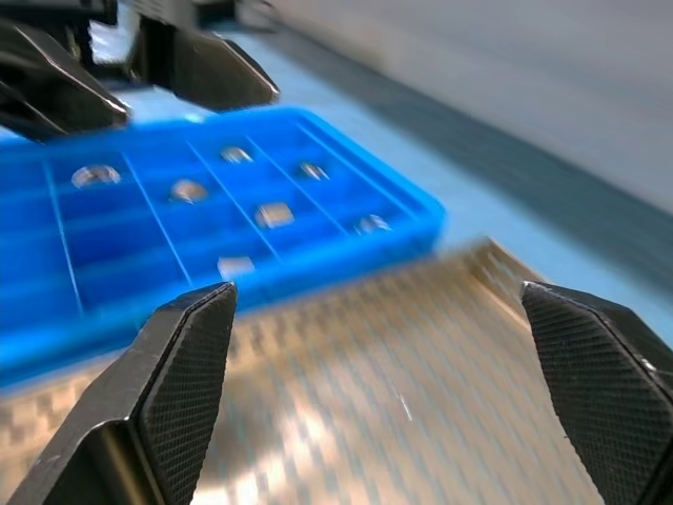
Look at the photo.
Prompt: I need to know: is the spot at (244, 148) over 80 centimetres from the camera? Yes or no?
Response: no

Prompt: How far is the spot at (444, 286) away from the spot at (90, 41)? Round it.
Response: 27 centimetres

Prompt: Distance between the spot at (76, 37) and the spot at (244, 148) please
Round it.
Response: 26 centimetres

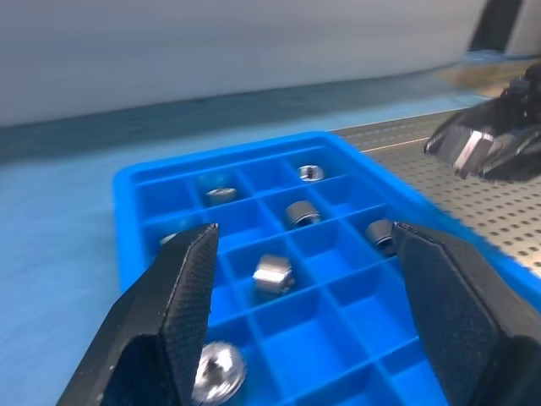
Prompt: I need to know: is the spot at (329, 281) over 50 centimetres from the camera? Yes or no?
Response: no

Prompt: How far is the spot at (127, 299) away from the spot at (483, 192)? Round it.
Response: 42 centimetres

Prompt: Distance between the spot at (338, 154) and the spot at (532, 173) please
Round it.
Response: 19 centimetres

